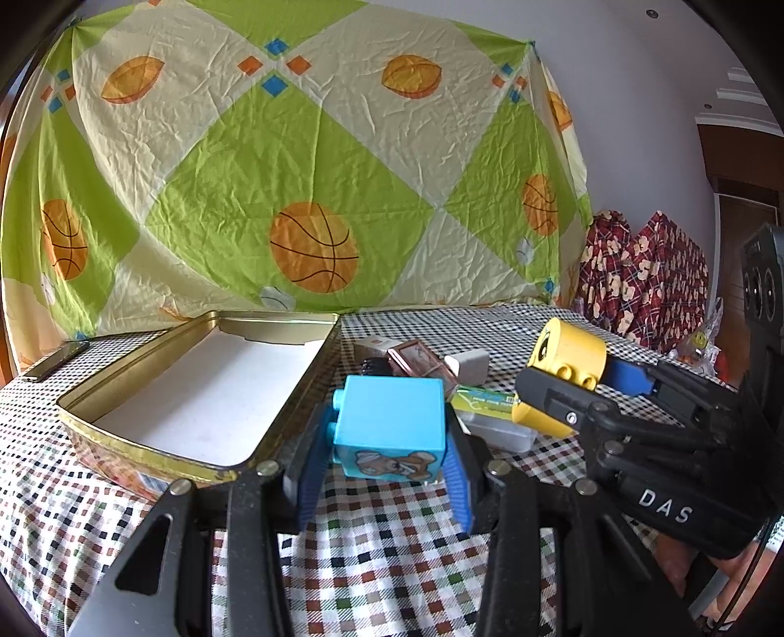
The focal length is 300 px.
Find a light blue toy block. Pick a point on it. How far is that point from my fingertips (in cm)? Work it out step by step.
Where the fingertips would meet: pixel (382, 412), depth ≈ 13.1 cm
Light blue toy block: pixel (390, 428), depth ≈ 9.9 cm
Forward = object depth − fingertip depth = 9.9 − 13.1 = -3.2 cm
Right of the fingertips ≈ 0.3 cm
Down from the fingertips ≈ -0.3 cm
Distance = √(forward² + right² + down²) = √((-3.2)² + 0.3² + (-0.3)²) = 3.2 cm
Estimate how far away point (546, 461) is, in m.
0.186
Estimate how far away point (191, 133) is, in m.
0.335
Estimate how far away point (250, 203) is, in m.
0.418
